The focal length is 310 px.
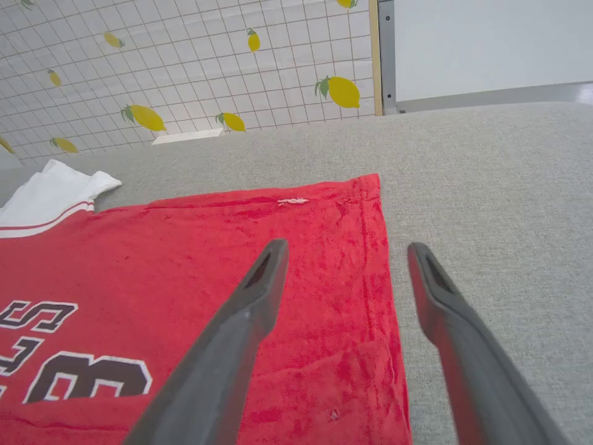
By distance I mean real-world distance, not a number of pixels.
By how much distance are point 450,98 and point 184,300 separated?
1040mm

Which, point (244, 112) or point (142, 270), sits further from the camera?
point (244, 112)

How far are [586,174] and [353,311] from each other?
237 mm

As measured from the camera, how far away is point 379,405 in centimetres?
13.7

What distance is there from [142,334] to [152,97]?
0.887 m

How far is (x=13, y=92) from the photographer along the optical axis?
974 mm

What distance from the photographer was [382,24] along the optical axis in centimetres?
80.2

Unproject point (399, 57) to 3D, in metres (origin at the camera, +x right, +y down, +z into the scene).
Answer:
(0.313, -0.499, 0.888)

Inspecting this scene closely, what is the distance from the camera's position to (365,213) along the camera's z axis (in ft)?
0.778

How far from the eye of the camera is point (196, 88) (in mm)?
883

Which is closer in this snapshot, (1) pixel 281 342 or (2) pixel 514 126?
(1) pixel 281 342

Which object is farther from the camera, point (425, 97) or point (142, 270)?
point (425, 97)

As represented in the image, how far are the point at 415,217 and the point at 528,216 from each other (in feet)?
0.273

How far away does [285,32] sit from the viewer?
744mm

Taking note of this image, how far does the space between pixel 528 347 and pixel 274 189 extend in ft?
0.718

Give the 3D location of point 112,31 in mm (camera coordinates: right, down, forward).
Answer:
(-458, -476, 806)

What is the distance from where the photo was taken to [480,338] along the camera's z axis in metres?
0.066

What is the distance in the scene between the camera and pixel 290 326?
0.186 metres

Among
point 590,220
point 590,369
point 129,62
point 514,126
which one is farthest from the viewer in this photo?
point 129,62

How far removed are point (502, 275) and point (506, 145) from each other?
0.537ft

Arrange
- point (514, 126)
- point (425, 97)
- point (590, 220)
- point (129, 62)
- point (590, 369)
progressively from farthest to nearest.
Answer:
point (425, 97) > point (129, 62) > point (514, 126) > point (590, 220) > point (590, 369)

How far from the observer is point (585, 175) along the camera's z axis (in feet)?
0.744

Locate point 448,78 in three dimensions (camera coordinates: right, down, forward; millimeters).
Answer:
(477, -453, 904)
